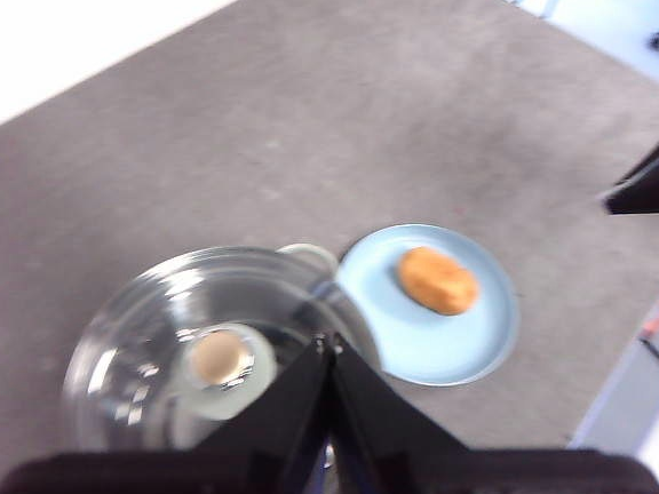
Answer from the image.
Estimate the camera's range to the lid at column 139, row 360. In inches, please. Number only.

16.9

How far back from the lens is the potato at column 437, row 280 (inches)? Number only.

22.4

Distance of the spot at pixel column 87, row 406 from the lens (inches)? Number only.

15.7

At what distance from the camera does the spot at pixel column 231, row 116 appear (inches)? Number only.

29.5

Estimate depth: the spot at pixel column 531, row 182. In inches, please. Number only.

28.1

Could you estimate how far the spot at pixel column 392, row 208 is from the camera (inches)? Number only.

26.7

